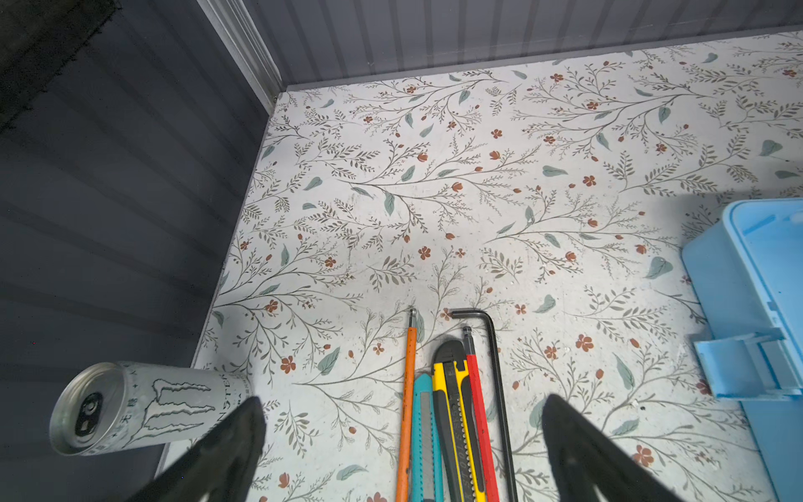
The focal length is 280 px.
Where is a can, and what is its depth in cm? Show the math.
Position in the image: (126, 405)
Endpoints: (142, 363), (155, 444)
Apparent span = sqrt((155 - 142)**2 + (444 - 363)**2) = 82 px
Real span ~ 6.0 cm
Distance = focal length * real span / apparent span = 280 * 6.0 / 82 = 20.5 cm
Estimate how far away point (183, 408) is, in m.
0.236
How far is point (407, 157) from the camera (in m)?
0.436
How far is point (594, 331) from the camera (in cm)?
30.1
